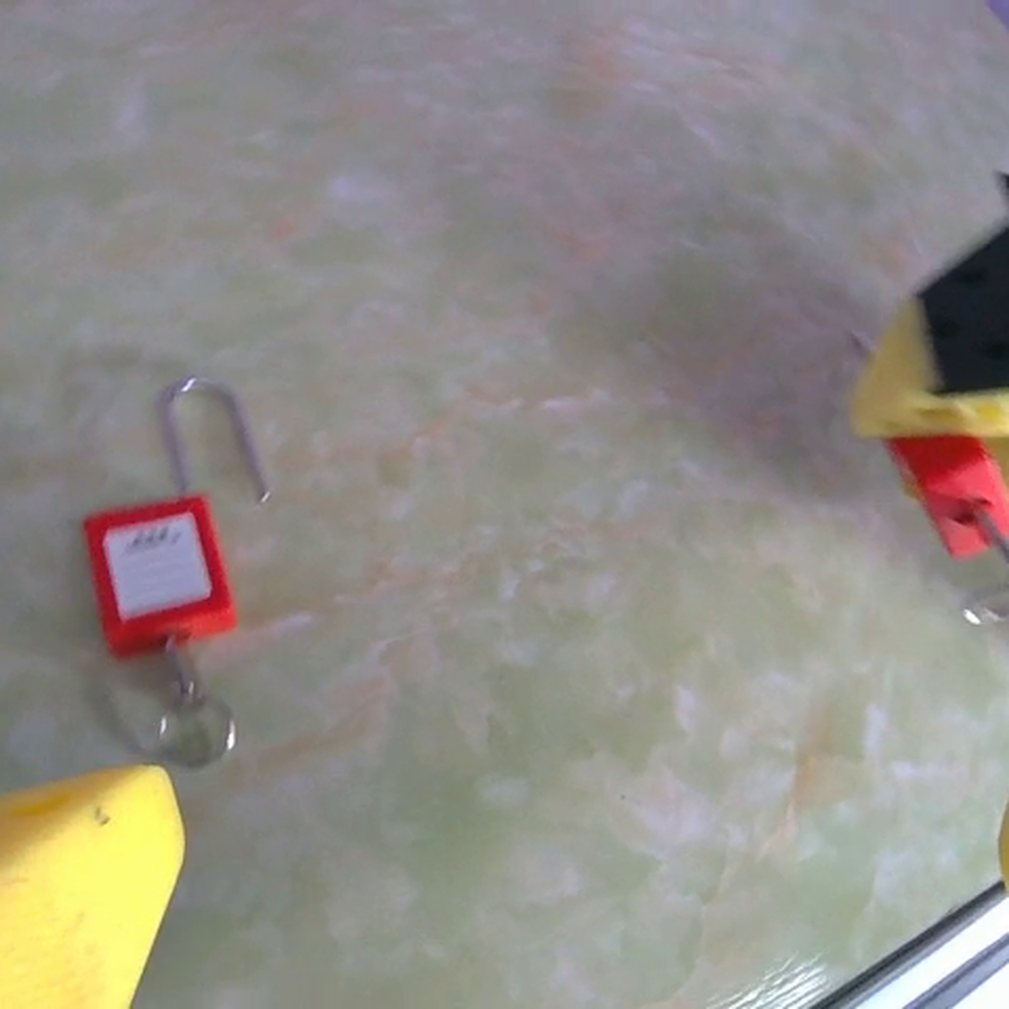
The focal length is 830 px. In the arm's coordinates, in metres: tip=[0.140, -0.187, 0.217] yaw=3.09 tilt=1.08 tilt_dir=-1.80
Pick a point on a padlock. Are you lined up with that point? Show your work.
Padlock: at (156, 558)
Spot straight below the gripper: (389, 905)
Error right in the picture: about -0.091 m
Error up in the picture: about 0.097 m
Picture right, in the arm's axes = (cos(yaw), sin(yaw)) = (cos(3.09), sin(3.09)) = (-0.999, 0.052)
Picture up, in the arm's axes = (-sin(yaw), cos(yaw)) = (-0.052, -0.999)
Move = error right * picture right + error up * picture up = -0.091 * (-0.999, 0.052) + 0.097 * (-0.052, -0.999) = (0.086, -0.102) m
New position = tip + move = (0.140, -0.187) + (0.086, -0.102) = (0.226, -0.289) m
Length of the move = sqrt(0.086^2 + (-0.102)^2) = 0.133 m
Lined up (within 0.02 m)? 0.133 >= 0.02, so no
